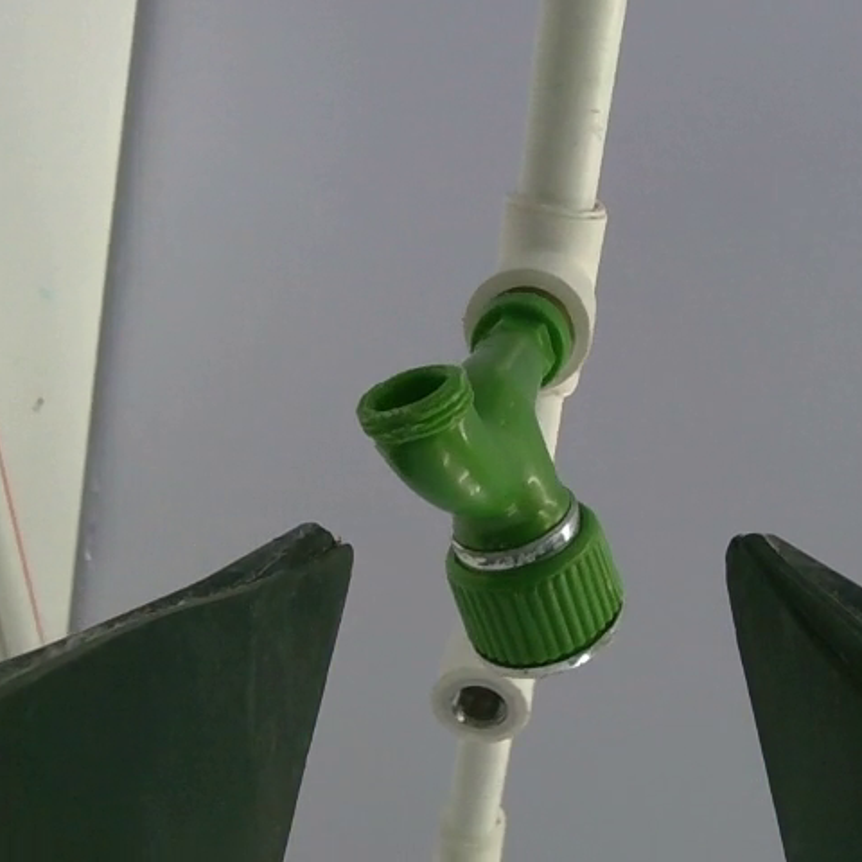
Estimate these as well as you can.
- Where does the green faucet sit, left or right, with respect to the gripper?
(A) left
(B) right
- (A)
